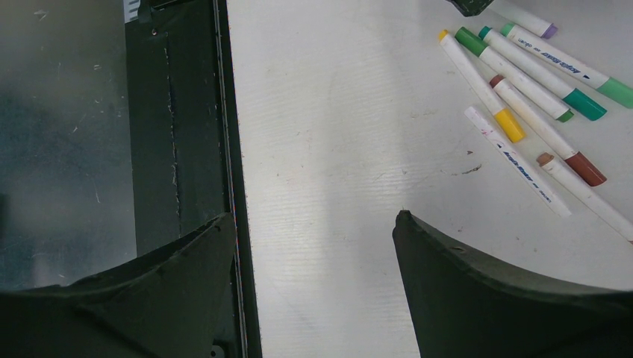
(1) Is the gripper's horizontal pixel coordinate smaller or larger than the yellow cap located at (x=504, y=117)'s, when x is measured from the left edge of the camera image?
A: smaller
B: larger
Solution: A
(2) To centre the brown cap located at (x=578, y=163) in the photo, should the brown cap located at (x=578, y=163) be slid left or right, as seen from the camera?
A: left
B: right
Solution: A
